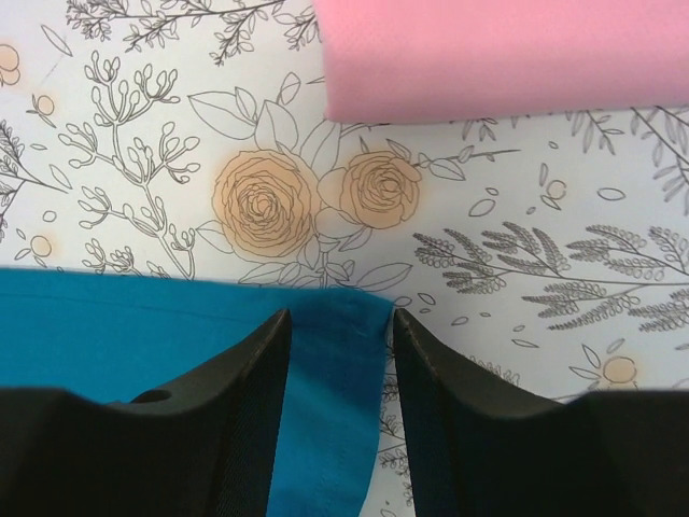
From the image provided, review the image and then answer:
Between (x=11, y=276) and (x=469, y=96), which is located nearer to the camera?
(x=469, y=96)

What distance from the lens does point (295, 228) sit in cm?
15.0

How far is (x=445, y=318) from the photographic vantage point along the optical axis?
150 mm

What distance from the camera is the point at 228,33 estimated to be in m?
0.137

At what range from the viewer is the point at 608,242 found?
13.5cm

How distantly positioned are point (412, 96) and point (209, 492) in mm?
105

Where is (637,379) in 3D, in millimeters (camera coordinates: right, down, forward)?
(102, 40, 145)

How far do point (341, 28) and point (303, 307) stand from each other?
0.091 meters

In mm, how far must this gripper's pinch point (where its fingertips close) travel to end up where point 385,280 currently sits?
21

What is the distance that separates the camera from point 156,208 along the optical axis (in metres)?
0.157

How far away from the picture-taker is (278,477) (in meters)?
0.174

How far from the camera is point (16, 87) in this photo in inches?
6.03

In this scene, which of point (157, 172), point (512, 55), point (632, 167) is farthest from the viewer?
point (157, 172)

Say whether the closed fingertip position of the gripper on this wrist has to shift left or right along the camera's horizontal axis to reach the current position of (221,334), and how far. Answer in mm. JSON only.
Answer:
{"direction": "left", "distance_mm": 47}

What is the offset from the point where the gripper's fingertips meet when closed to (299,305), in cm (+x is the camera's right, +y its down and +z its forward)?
(-1.5, -0.4, 0.7)

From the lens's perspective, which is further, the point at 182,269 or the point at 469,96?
the point at 182,269

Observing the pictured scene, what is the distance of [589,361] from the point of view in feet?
0.479

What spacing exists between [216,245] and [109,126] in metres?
0.057

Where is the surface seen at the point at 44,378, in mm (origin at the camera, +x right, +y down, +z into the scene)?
(-130, 50, 181)

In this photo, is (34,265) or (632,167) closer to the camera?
(632,167)

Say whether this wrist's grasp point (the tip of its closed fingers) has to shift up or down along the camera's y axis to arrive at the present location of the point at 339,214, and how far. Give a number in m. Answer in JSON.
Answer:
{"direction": "up", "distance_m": 0.036}

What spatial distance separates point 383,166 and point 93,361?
143 mm

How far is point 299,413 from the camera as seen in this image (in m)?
0.167

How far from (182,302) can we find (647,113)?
0.169 metres

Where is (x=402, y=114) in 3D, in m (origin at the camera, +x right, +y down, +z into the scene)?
(0.017, -0.043, 0.122)

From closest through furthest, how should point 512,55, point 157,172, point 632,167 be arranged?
point 512,55
point 632,167
point 157,172
